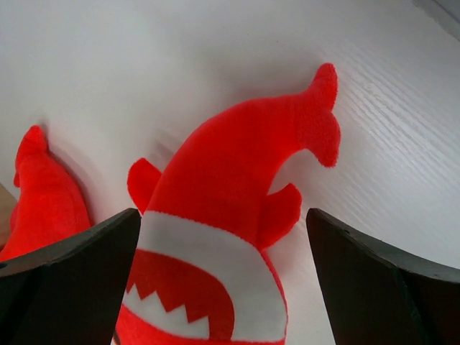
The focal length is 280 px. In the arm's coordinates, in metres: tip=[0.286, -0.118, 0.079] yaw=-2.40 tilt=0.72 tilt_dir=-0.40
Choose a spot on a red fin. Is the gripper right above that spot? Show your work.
Red fin: at (280, 212)
Going straight down, the gripper lands at: (229, 207)
Offset right in the picture ≈ 0.026 m
Offset up in the picture ≈ -0.009 m
Picture right, in the arm's axes = (cos(yaw), sin(yaw)) = (cos(-2.40), sin(-2.40)) = (-0.737, -0.675)
Picture up, in the arm's axes = (-sin(yaw), cos(yaw)) = (0.675, -0.737)
Move = offset right × picture right + offset up × picture up = 0.026 × (-0.737, -0.675) + (-0.009) × (0.675, -0.737) = (-0.025, -0.011) m
Goal = tip + move = (0.286, -0.118) + (-0.025, -0.011) = (0.261, -0.129) m
Length of the move = √((-0.025)² + (-0.011)²) = 0.027 m
Lined up (within 0.02 m)? 0.027 ≥ 0.02, so no
